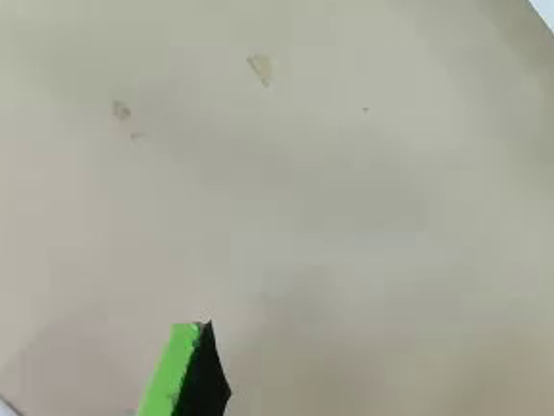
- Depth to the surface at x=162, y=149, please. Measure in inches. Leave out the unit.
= 10.5
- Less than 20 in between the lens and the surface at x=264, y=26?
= Yep
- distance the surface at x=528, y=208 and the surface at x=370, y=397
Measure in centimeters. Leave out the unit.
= 8.8
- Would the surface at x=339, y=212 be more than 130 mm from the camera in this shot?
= Yep
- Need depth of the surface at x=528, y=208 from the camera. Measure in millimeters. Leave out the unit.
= 229
